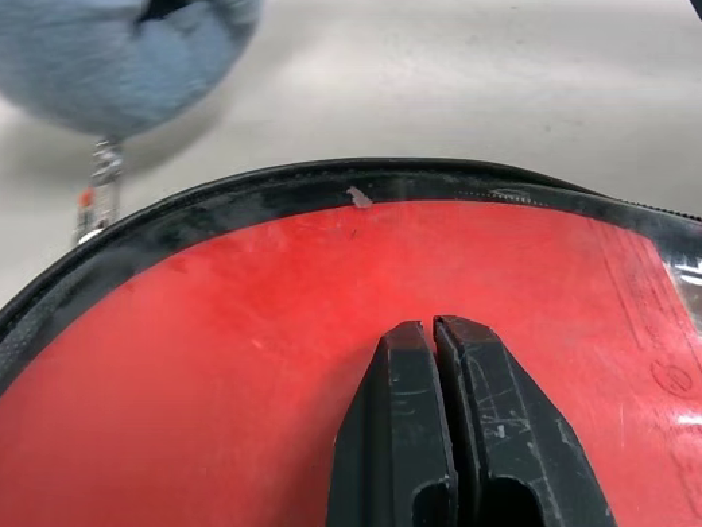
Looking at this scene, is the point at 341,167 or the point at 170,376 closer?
the point at 170,376

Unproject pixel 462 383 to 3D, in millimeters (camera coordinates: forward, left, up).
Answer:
(73, -16, -17)

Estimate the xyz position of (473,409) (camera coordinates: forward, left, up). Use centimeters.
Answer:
(6.7, -1.6, -1.9)

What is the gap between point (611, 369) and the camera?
0.103 metres

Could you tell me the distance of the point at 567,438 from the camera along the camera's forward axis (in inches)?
2.50

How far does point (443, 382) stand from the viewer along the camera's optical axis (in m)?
0.080

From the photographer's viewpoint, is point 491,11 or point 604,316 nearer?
point 604,316

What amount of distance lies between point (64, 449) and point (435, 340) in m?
0.069

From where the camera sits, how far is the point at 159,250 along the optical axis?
123 mm

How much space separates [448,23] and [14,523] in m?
0.234

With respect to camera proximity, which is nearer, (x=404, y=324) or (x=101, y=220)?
(x=404, y=324)

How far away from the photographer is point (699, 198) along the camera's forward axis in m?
0.155

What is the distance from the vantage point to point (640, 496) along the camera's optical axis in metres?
0.088

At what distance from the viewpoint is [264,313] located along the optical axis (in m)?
0.112

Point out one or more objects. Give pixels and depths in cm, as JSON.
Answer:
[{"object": "table tennis paddle", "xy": [286, 355], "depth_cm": 10.5}]

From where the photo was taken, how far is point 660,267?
118mm

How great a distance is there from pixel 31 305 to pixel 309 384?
6.1 centimetres

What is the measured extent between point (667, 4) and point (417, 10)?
4.75 inches
